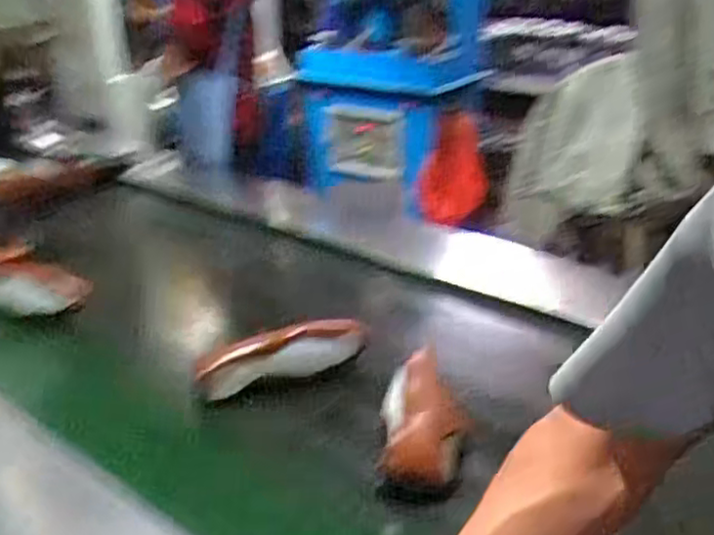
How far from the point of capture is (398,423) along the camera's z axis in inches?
35.89

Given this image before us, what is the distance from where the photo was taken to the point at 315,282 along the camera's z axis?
153.3cm

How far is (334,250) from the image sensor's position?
1.53 m

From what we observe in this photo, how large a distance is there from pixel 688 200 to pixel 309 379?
99.2 centimetres

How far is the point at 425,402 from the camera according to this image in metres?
0.94

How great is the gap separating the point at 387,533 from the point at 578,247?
973mm

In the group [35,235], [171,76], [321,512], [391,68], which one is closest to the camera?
[321,512]

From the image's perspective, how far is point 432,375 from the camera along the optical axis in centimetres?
101.9

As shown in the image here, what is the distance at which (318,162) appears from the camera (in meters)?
2.91

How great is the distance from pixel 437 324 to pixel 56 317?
0.73 metres

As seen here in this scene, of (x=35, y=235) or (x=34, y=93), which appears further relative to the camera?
(x=34, y=93)

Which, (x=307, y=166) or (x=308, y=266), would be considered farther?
(x=307, y=166)

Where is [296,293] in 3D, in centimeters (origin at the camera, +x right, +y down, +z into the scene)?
(-13.7, 5.9, 154.0)

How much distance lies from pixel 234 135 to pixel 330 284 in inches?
40.88

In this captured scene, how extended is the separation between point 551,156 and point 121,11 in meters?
1.43

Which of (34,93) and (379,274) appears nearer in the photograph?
(379,274)

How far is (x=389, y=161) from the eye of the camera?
9.274 ft

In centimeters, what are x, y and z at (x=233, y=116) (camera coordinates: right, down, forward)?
(-40.1, -49.2, 222.5)

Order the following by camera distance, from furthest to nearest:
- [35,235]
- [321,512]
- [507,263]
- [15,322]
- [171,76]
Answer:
[171,76] → [35,235] → [507,263] → [15,322] → [321,512]

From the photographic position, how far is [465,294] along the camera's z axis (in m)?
1.39

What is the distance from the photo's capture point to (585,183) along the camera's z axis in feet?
5.63

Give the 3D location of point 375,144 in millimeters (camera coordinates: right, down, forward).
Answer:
(77, -505, 2795)

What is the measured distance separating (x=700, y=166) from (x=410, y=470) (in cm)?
109.8
